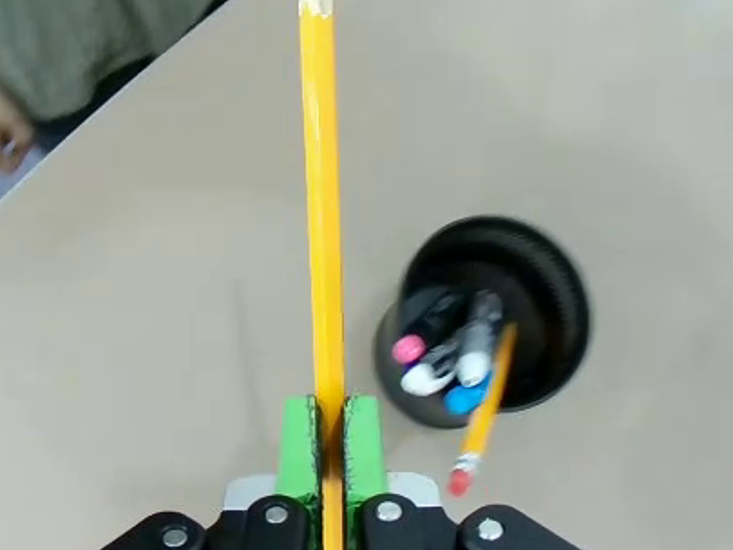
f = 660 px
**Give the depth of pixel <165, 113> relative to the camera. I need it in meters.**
0.376 m.

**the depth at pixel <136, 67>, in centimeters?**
57.0 cm.

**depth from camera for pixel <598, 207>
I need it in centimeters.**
38.6 cm.

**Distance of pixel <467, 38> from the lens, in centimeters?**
41.1 cm.

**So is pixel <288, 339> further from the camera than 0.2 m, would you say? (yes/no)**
Yes.

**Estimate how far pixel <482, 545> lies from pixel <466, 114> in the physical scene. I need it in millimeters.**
332 mm.

